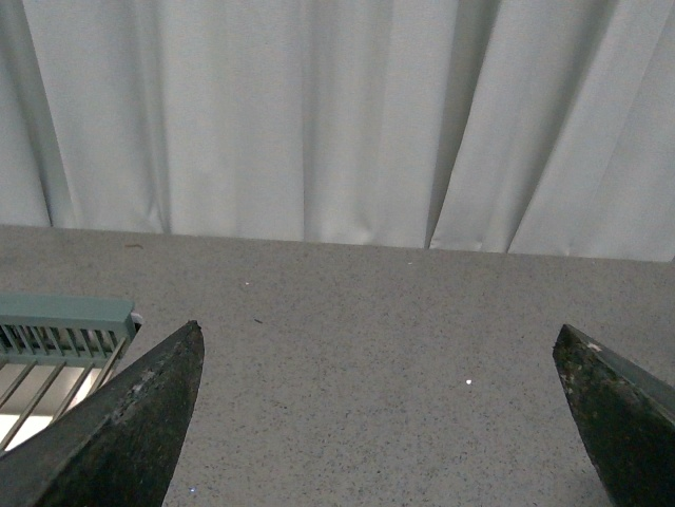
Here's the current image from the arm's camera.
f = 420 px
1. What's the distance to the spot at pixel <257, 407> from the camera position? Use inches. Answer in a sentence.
The estimated depth of the spot at pixel <257, 407> from the camera is 15.7 in.
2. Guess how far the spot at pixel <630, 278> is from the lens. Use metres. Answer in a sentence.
The spot at pixel <630, 278> has a depth from the camera of 0.628 m.
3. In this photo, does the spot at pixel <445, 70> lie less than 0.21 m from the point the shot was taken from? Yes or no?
no
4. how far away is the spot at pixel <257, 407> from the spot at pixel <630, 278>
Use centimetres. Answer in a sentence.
The vector from the spot at pixel <630, 278> to the spot at pixel <257, 407> has a length of 57.6 cm.
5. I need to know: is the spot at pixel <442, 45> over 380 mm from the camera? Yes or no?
yes
